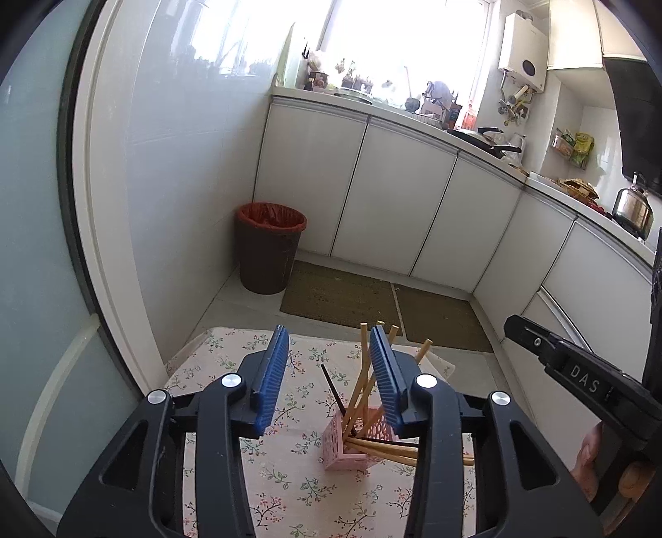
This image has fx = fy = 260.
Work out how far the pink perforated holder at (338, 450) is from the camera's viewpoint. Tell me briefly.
Roughly 0.243 meters from the viewpoint.
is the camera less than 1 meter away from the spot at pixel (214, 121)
Yes
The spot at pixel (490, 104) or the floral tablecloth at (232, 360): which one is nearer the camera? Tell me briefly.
Going with the floral tablecloth at (232, 360).
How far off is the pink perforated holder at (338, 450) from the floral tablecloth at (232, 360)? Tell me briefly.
Straight line: 0.260 meters.
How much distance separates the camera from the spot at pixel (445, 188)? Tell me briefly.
Close to 0.980 meters.
